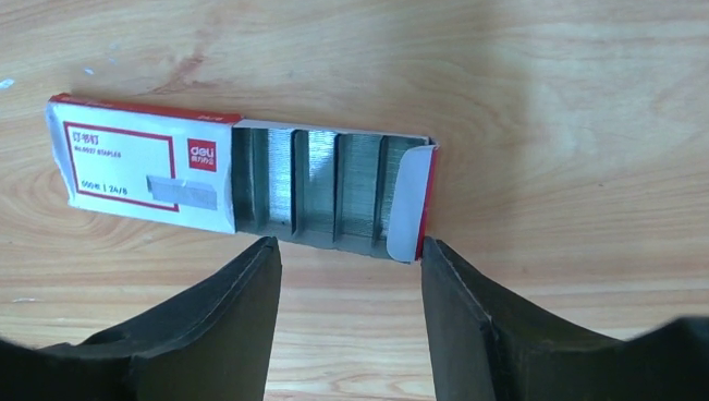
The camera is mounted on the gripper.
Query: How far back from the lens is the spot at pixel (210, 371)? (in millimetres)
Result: 80 mm from the camera.
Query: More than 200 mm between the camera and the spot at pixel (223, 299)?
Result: no
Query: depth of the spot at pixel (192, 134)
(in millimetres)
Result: About 146 mm from the camera.
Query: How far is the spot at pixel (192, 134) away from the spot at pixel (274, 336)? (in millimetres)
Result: Estimated: 87 mm.
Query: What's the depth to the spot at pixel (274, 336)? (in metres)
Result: Maybe 0.186 m.
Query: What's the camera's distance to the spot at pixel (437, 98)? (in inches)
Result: Close to 5.4 in.
